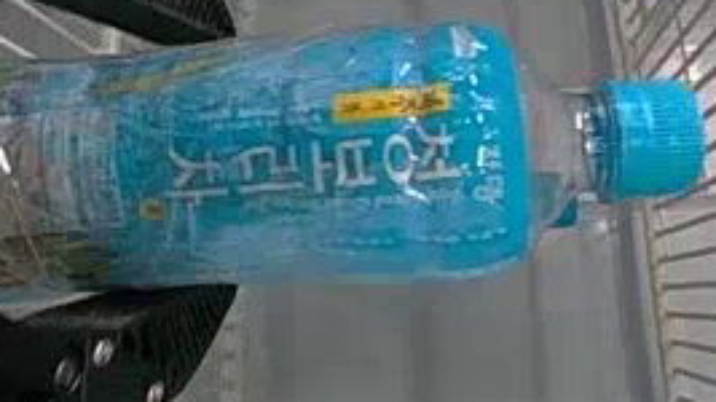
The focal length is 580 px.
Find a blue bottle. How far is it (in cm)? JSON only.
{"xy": [368, 156], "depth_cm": 12.0}
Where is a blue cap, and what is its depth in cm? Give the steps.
Position in the image: (647, 121)
Edges: (647, 81), (647, 194)
Size in the image = 194 - 81 = 113 px
Physical size: about 2.8 cm
Distance = focal length * physical size / size in the image = 580 * 2.8 / 113 = 14.4 cm
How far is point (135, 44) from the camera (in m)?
0.277
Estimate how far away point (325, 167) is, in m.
0.121
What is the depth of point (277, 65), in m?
0.130
